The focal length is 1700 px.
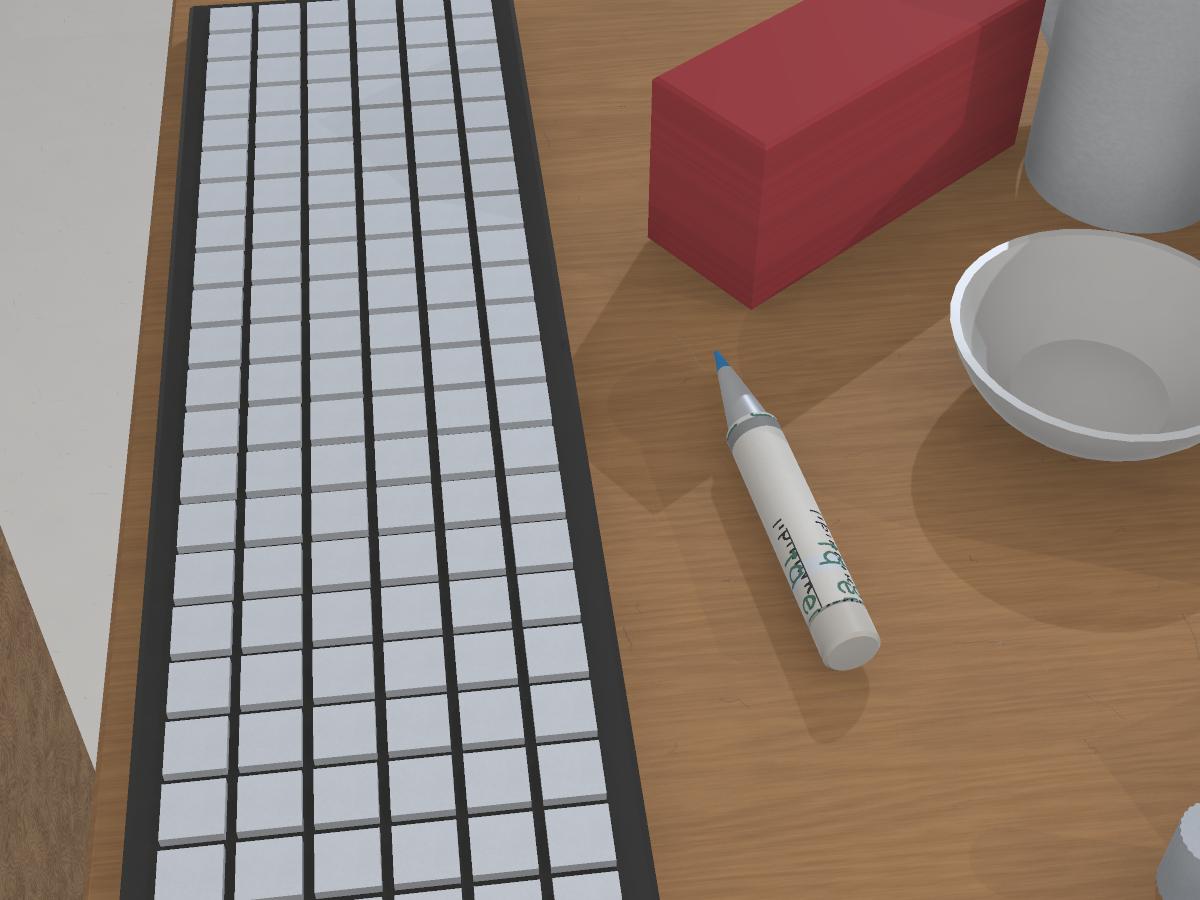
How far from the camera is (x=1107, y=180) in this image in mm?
594

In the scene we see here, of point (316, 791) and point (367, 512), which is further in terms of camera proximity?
point (367, 512)

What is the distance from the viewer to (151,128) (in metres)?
1.80

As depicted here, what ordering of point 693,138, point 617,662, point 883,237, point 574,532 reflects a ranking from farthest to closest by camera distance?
point 883,237, point 693,138, point 574,532, point 617,662

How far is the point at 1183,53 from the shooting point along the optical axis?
1.812 feet

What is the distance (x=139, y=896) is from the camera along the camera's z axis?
41.0 centimetres

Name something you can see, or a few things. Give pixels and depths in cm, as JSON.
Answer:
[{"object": "bowl", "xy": [1086, 341], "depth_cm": 56.1}, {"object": "block", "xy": [829, 130], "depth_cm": 54.7}]

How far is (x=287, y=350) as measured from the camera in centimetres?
53.8

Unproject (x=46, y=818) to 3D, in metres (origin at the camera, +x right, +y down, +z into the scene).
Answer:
(-0.348, 0.231, 1.067)

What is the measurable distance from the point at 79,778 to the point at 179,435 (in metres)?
0.72

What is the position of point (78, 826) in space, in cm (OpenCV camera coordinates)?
(-35.2, 25.4, 114.9)

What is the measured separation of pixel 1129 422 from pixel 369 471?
238 mm

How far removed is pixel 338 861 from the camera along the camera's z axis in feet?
1.36

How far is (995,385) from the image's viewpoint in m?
0.51

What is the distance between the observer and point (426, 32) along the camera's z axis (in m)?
0.66

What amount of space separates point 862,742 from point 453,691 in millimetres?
111

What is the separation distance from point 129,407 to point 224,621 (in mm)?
1100

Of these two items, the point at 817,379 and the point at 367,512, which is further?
the point at 817,379
